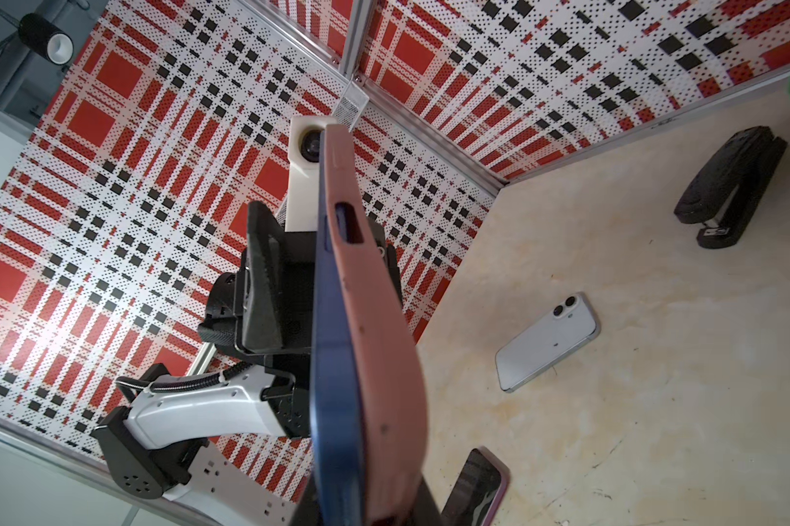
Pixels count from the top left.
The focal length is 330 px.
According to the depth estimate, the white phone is 0.410 m from the camera.
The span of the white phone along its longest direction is 0.146 m.
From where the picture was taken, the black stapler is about 0.291 m away.
